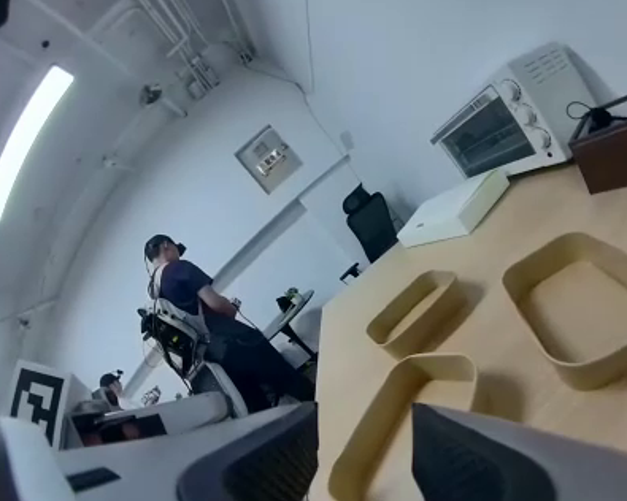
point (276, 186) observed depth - 2.54 m
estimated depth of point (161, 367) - 2.66 m
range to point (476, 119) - 0.53 m
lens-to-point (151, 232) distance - 2.63 m
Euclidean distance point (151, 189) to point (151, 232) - 0.49 m
